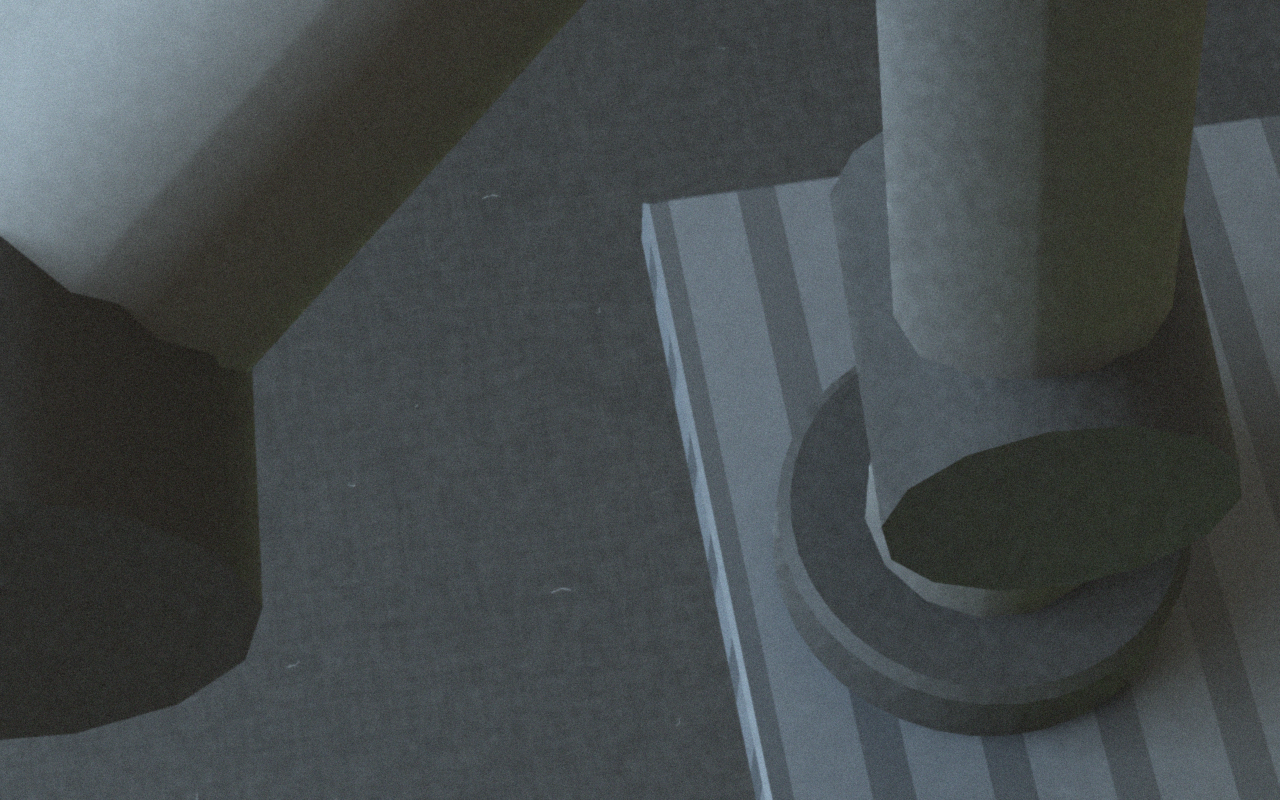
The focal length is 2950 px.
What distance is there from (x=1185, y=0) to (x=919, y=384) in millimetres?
182

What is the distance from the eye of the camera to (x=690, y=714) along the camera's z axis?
178.6 centimetres

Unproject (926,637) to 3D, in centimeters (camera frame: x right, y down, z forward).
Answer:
(9.2, 7.7, 95.2)

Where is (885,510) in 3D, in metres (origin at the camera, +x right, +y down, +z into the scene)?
(0.070, 0.032, 0.845)

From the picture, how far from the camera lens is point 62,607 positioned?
52.7 cm

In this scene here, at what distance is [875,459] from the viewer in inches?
33.64

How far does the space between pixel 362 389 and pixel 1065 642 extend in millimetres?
993

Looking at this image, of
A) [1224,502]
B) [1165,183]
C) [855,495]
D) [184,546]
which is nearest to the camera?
[184,546]

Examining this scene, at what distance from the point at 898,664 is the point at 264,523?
95.1 centimetres

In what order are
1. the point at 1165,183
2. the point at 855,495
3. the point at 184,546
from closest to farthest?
the point at 184,546, the point at 1165,183, the point at 855,495

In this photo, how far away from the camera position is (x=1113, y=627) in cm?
95.5

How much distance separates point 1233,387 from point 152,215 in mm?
604

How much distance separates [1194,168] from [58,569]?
655 millimetres

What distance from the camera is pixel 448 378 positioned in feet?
6.217

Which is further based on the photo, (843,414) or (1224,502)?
(843,414)

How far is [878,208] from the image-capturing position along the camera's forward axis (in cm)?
86.7

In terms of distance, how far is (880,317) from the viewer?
0.854 m

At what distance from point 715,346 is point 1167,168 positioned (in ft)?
1.043

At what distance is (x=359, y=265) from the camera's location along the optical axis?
193.4 cm

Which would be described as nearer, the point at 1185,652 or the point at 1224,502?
the point at 1224,502

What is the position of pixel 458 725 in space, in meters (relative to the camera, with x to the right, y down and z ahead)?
(-0.110, 0.197, 1.781)

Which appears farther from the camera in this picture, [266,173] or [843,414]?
[843,414]

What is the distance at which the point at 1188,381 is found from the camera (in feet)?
2.709
